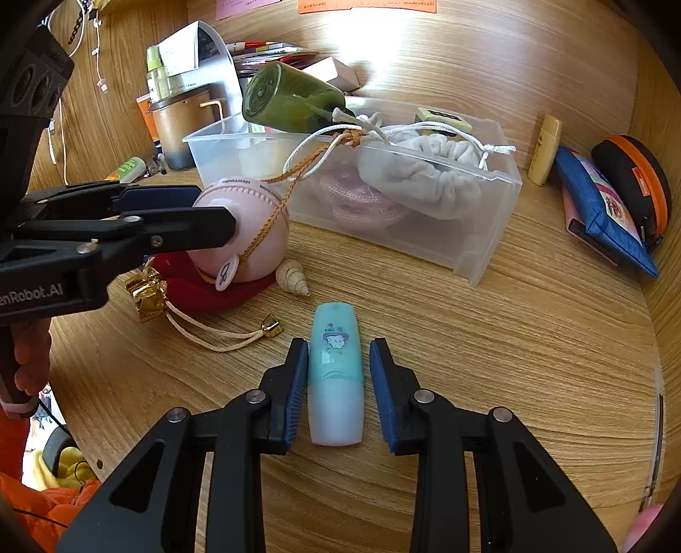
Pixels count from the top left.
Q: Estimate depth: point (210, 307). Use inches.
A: 5.5 inches.
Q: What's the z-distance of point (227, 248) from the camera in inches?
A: 5.0 inches.
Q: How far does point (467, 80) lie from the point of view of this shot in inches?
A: 9.6 inches.
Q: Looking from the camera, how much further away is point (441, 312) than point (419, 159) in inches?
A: 1.1 inches.
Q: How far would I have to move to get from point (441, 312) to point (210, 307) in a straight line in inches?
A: 5.3 inches.
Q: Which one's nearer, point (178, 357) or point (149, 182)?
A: Point (178, 357).
